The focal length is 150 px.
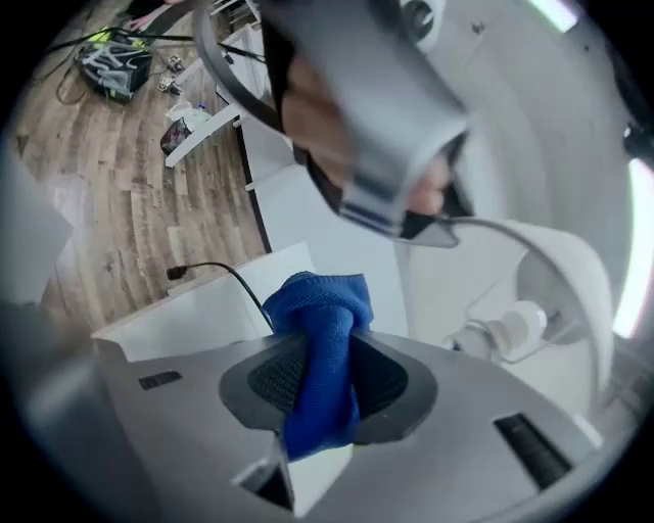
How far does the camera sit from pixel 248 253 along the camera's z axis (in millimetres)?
1344

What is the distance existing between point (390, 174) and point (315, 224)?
149.5cm

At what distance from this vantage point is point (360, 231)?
1504 mm

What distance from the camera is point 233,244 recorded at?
116.8 cm

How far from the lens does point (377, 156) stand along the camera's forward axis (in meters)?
0.081

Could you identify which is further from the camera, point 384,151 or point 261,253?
point 261,253

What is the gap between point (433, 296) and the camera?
1.381 metres

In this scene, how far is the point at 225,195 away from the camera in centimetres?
117.6

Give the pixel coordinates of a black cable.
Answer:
(239, 278)

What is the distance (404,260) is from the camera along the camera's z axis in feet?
4.930

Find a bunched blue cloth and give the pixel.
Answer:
(322, 337)

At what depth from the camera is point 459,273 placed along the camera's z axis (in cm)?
132.0

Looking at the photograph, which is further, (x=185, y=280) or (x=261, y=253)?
(x=261, y=253)

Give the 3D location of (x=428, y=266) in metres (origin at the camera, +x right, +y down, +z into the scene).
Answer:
(0.967, 0.099, 1.349)

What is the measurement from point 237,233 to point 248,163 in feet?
2.951

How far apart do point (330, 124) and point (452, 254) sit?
68.47 inches

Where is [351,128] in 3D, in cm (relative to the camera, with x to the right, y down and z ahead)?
(1.4, -8.0, 8.0)

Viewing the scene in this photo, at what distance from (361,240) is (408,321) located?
1.085 m

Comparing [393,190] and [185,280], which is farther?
[185,280]
